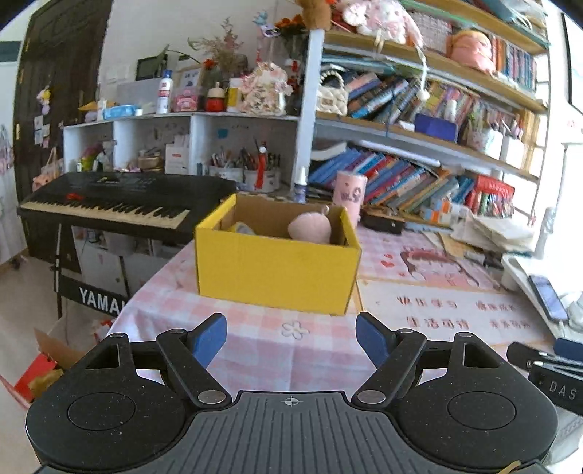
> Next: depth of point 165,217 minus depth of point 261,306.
Approx. 24.9 cm.
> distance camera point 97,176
Approx. 86.1 cm.
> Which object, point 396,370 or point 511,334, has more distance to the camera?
Point 511,334.
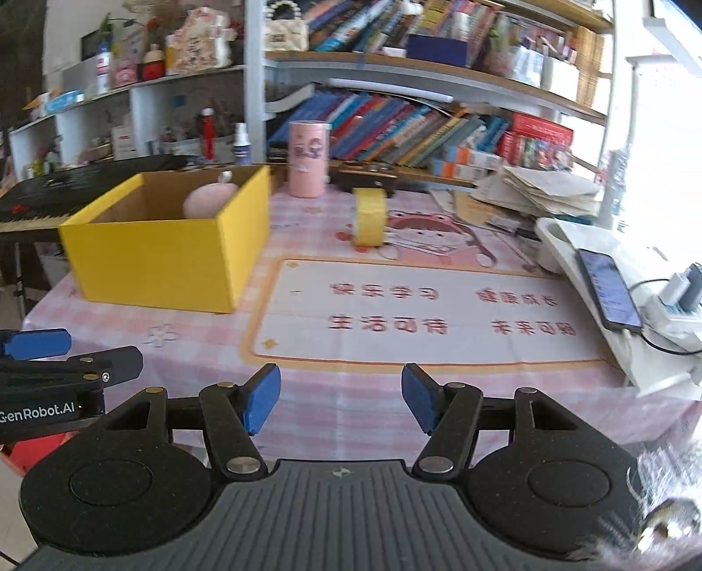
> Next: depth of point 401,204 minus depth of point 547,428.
Approx. 59.9 cm.
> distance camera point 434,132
Approx. 73.5 cm.
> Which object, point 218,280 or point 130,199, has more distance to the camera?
Point 130,199.
